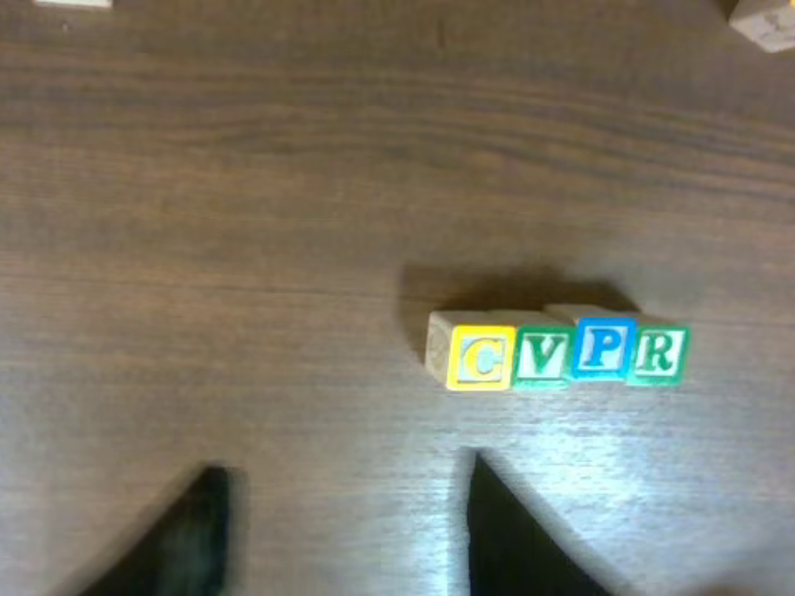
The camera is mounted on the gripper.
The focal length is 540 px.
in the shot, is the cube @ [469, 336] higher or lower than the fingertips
higher

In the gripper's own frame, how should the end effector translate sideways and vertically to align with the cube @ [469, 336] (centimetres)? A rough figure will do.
right 6 cm, then down 5 cm

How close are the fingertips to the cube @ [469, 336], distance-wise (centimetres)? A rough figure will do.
around 16 cm

